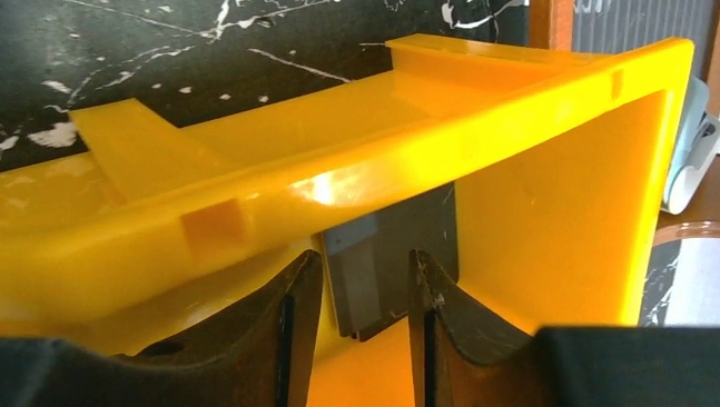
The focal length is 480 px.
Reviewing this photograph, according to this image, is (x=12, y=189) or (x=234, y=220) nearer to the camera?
(x=234, y=220)

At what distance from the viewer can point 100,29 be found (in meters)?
0.11

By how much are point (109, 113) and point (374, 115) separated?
0.196 ft

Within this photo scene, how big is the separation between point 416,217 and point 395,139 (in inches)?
4.46

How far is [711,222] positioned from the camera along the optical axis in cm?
23.7

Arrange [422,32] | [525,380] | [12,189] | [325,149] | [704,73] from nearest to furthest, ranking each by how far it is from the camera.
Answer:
[525,380]
[325,149]
[12,189]
[422,32]
[704,73]

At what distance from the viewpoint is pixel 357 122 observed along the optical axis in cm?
11.3

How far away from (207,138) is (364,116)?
37 millimetres

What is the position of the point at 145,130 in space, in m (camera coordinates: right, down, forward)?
(-0.043, -0.015, 0.099)

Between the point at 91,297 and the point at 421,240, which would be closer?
the point at 91,297

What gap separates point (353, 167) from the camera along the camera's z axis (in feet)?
0.22

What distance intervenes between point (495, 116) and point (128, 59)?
8.8 centimetres

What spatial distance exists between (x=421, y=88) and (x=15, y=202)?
0.10m

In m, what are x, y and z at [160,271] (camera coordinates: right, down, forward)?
(-0.024, 0.008, 0.058)

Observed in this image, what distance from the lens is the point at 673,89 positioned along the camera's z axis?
0.375ft

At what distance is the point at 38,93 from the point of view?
10.9 centimetres

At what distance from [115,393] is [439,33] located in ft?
0.51

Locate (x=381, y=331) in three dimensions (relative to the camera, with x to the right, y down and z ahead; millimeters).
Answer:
(9, 52, 194)

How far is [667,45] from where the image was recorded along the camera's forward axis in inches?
4.30

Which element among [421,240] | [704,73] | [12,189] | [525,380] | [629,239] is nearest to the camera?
[525,380]

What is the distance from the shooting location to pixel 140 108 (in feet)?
0.36

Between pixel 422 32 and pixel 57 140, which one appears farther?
pixel 422 32

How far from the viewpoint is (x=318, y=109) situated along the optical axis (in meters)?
0.12
